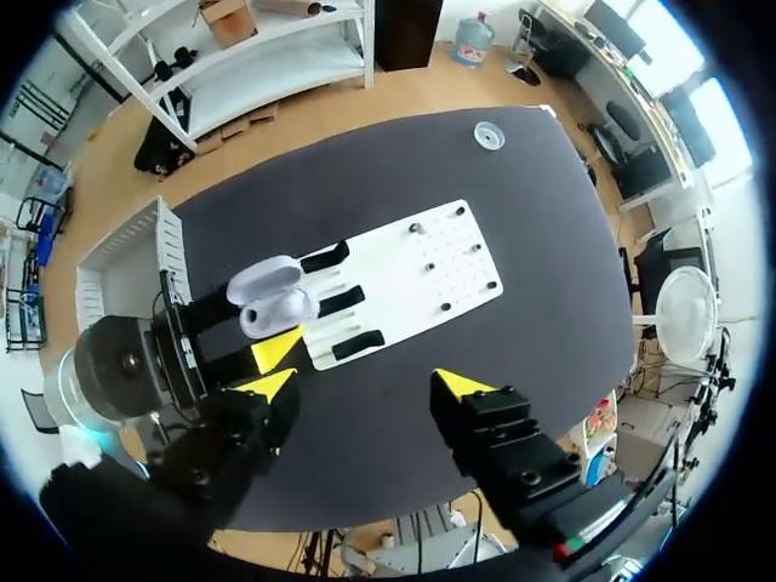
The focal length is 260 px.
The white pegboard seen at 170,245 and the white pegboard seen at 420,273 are 39.8 cm apart.
